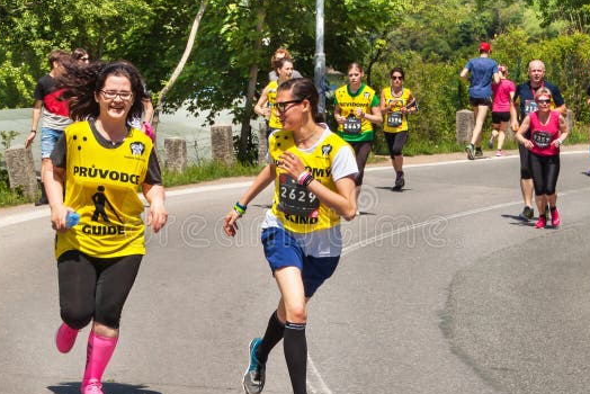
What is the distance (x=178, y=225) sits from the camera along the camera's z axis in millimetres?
16089

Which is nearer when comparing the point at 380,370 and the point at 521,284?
the point at 380,370

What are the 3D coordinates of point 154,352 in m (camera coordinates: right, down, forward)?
(-0.97, 1.08, 9.09)

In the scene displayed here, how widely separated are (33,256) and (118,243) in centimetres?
626

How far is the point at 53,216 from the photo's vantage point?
24.0 ft

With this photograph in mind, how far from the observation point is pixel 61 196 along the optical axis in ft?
24.4

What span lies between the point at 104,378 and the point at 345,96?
8671mm

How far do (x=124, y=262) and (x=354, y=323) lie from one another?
3.45 meters

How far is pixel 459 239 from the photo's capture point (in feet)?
51.6

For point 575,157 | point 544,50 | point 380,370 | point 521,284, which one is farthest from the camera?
point 544,50

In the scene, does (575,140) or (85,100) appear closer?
(85,100)

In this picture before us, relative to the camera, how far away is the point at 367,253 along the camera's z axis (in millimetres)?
14361

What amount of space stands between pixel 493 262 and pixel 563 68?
21212mm

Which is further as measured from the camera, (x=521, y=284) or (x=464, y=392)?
(x=521, y=284)

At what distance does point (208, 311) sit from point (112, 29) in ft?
78.3

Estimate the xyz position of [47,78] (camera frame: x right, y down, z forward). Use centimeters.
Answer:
(-290, -139, 1552)

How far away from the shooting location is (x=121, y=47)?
32.5 metres

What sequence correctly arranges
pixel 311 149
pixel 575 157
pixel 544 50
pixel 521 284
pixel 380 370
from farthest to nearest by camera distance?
pixel 544 50 > pixel 575 157 > pixel 521 284 > pixel 380 370 > pixel 311 149

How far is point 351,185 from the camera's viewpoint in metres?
7.07

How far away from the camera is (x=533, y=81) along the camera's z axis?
16993 millimetres

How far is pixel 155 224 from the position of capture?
293 inches

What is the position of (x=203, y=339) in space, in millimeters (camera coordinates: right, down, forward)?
(-668, 1037, 9596)

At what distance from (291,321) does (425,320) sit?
13.1 feet
